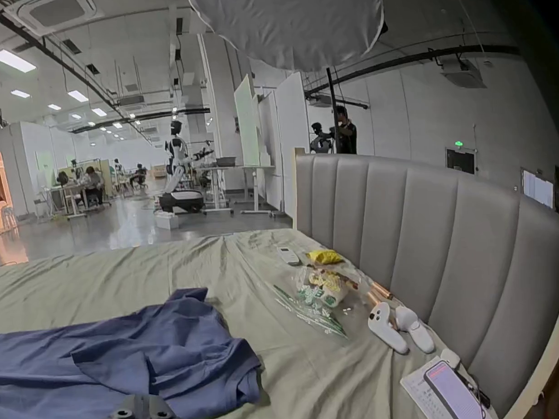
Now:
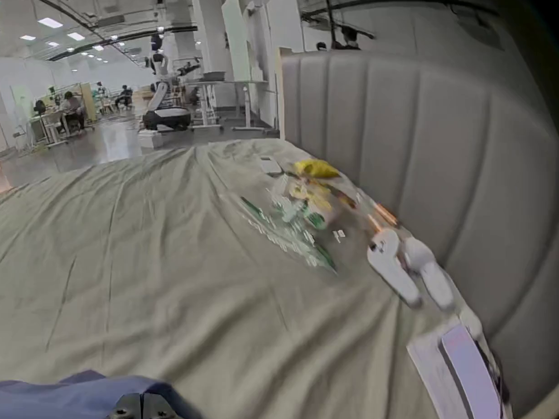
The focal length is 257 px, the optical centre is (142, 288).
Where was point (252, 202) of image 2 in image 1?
[283, 289]
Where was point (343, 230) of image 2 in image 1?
[350, 307]
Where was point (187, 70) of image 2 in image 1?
[202, 155]
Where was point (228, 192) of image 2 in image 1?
[262, 280]
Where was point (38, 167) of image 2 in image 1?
[54, 236]
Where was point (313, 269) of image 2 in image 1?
[330, 336]
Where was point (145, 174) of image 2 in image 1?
[187, 260]
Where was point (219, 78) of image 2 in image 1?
[230, 163]
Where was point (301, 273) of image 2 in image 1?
[322, 339]
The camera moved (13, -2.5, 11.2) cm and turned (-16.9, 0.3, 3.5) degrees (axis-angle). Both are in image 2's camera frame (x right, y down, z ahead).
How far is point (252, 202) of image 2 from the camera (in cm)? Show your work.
Match in image 1: (283, 289)
Lens distortion: too large to triangulate
Depth by eye ≈ 47.4 cm
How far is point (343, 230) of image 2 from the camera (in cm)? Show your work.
Match in image 1: (350, 307)
Lens distortion: too large to triangulate
Depth by eye ≈ 35.4 cm
